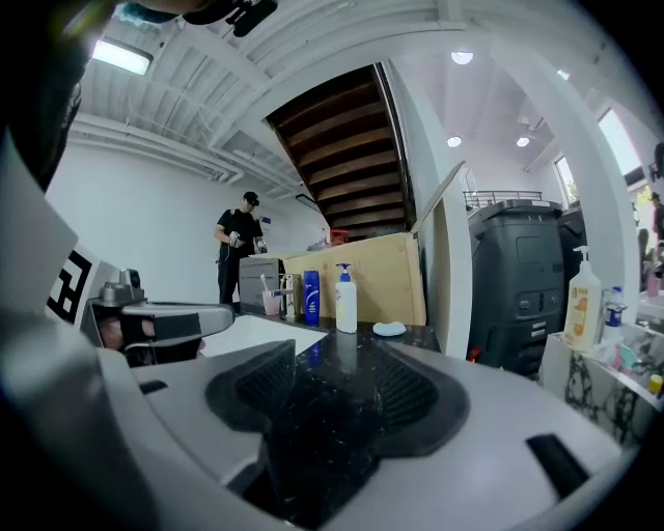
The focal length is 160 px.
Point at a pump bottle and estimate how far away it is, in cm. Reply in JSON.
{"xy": [346, 301], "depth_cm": 43.7}
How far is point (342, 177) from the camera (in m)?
1.98
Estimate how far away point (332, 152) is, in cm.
165.8
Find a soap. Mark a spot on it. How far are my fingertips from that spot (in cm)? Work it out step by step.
Where the fingertips would meet: pixel (324, 338), depth ~ 10.7 cm
Soap: pixel (389, 329), depth ~ 39.0 cm
Ahead = object depth - fingertip depth = 39.0 - 10.7 = 28.3 cm
Right of the fingertips ~ 15.6 cm
Down from the fingertips ~ 12.0 cm
Straight-line distance = sqrt(ahead**2 + right**2 + down**2) = sqrt(28.3**2 + 15.6**2 + 12.0**2) = 34.5 cm
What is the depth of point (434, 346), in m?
0.30
